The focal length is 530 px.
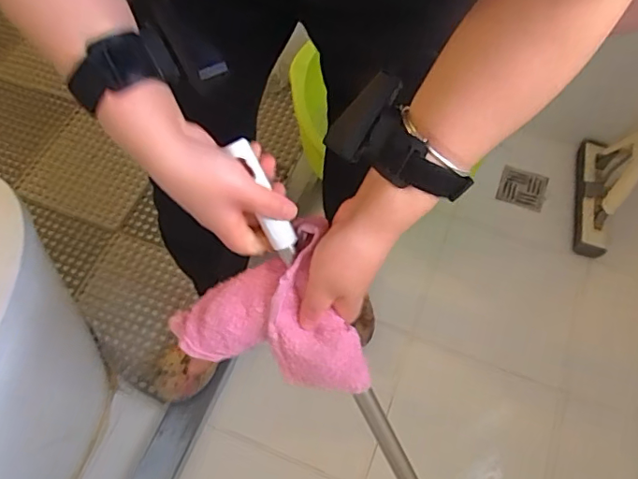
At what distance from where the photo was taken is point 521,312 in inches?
46.44

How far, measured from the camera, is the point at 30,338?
2.360ft

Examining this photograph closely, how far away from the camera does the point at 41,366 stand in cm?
77.2

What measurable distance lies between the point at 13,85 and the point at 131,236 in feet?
1.974

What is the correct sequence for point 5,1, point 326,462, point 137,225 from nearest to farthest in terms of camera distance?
point 5,1, point 326,462, point 137,225

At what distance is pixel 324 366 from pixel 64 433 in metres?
0.663

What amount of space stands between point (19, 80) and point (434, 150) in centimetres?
144.2

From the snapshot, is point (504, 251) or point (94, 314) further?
point (504, 251)

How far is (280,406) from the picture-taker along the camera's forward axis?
1046 millimetres

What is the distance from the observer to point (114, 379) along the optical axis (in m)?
1.043

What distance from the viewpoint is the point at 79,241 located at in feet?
3.940

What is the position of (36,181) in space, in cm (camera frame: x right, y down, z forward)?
(-68.2, -14.1, 127.9)

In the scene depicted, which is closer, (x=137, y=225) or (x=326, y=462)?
(x=326, y=462)

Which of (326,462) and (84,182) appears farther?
(84,182)

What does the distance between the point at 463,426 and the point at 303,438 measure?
328 millimetres

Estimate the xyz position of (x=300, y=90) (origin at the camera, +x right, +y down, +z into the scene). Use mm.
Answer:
(-37, -300, 1063)

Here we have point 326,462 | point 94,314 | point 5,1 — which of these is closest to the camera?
point 5,1

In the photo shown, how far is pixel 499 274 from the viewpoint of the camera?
122.9 centimetres

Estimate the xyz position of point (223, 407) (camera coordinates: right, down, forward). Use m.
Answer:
(-0.187, 0.328, 1.031)

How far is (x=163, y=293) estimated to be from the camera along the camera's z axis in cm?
115.4

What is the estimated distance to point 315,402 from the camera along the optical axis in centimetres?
104.6

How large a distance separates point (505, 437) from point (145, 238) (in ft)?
2.886

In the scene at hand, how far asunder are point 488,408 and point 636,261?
0.515 meters
